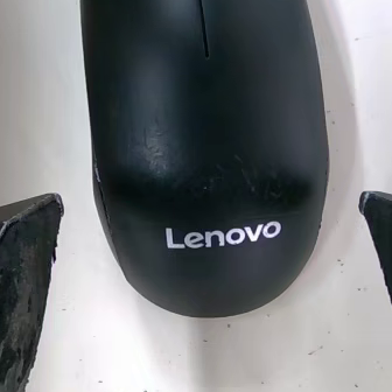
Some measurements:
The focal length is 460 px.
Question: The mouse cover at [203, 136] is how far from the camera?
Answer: 0.102 metres

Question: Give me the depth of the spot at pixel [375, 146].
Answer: 0.129 metres

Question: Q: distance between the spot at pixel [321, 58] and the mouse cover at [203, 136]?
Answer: 0.052 metres

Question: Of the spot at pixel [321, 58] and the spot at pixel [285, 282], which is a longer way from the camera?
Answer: The spot at pixel [321, 58]

